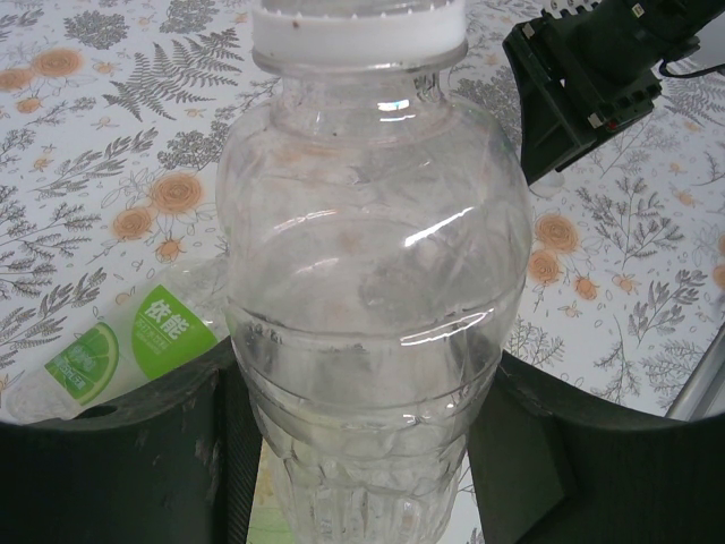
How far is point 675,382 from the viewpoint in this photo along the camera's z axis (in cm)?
33.6

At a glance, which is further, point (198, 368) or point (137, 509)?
point (198, 368)

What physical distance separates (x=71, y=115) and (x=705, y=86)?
0.691 m

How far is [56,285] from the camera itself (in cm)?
31.0

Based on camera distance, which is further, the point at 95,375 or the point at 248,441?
the point at 95,375

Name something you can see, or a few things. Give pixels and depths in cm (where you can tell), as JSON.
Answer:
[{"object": "green lime-printed label", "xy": [95, 360], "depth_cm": 23.4}, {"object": "white round plastic screw cap", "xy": [357, 30]}]

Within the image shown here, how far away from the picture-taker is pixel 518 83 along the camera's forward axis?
0.337m

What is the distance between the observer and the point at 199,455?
8.5 cm

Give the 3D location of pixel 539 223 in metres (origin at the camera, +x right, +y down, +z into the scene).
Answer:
(0.162, -0.044, 0.394)

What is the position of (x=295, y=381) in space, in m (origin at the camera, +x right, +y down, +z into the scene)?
(-0.011, 0.019, 0.076)

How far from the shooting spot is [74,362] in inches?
9.18

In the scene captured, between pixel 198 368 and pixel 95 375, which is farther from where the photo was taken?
pixel 95 375

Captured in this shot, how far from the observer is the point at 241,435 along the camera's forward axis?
11.2cm

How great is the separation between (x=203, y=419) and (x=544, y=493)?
6.3 centimetres

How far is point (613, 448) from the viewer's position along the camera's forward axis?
50 millimetres

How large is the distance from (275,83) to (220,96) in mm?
56

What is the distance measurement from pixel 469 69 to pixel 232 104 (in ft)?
0.852

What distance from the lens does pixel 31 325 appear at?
295 mm
